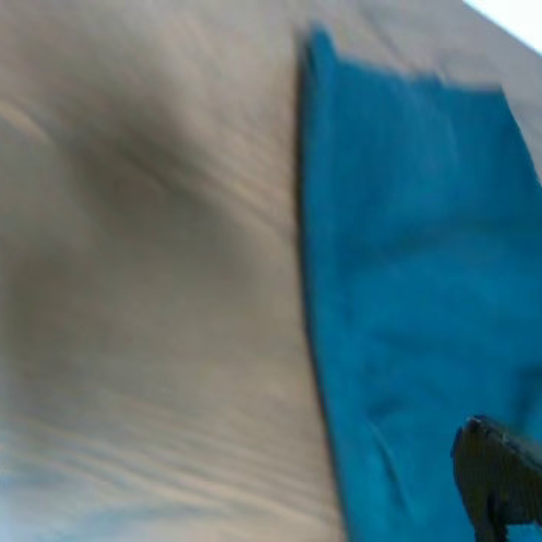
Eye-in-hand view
How far does the hand need to go straight ahead to be even with the navy cloth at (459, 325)? (in cm) Reply in plain English.
26.9 centimetres from the fingertips.
What's the sideways correction so the jaws line up with the navy cloth? (in cm) Reply in plain English.
Just about 19.2 centimetres to the right.
